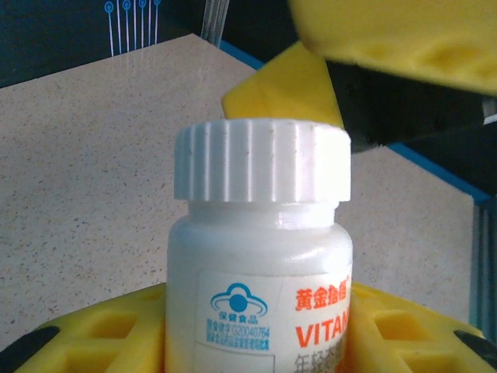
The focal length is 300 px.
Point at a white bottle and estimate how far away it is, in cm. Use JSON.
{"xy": [259, 254], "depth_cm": 5.2}
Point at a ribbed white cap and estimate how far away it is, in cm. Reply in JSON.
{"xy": [285, 161], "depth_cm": 5.3}
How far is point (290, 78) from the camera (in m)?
0.137
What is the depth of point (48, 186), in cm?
35.1
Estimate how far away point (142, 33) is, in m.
0.593
